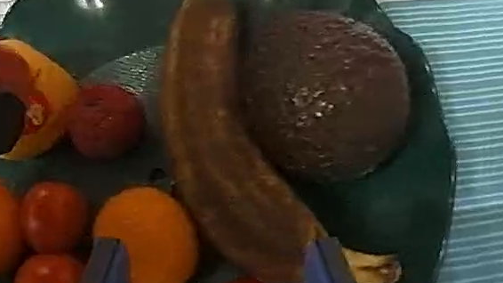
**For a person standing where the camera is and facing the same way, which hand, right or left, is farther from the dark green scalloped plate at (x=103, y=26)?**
right

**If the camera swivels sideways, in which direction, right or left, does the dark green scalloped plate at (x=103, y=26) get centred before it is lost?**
left

